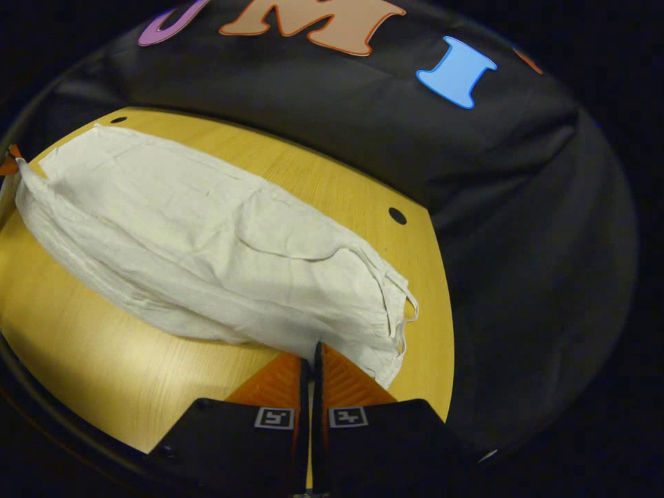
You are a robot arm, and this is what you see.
Prompt: From this vantage point, how far off is the point at (x=147, y=164)? Measure in cm. Return JSON.
Response: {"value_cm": 23.4}

Prompt: Depth-wise, which is further back, the point at (x=452, y=268) or the point at (x=296, y=115)? Return JSON.
Response: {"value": "point at (x=452, y=268)"}

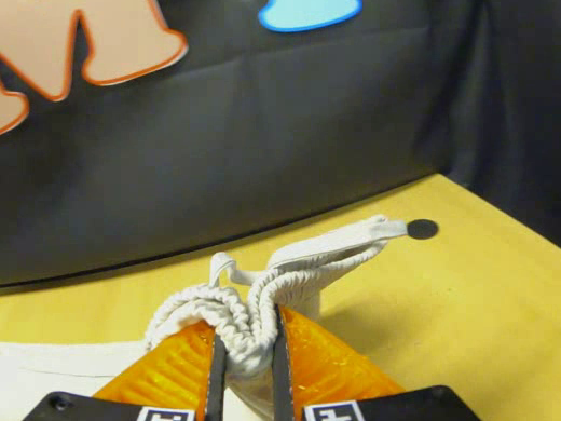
Prompt: From this vantage point, how far off is the point at (x=507, y=98)? Measure in cm. Return JSON.
Response: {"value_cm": 52.4}

Prompt: Depth-wise, which is further back, the point at (x=317, y=66) or the point at (x=98, y=16)? Return JSON.
Response: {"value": "point at (x=317, y=66)"}

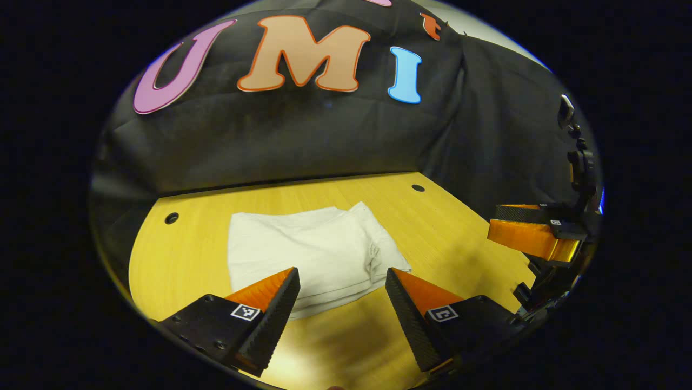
Prompt: From this vantage point, how far off is the point at (x=421, y=115)? Measure in cm. Return JSON.
Response: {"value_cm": 49.6}

Prompt: Depth-wise, which is further back, the point at (x=227, y=263) or the point at (x=408, y=114)? Return JSON.
Response: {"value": "point at (x=408, y=114)"}

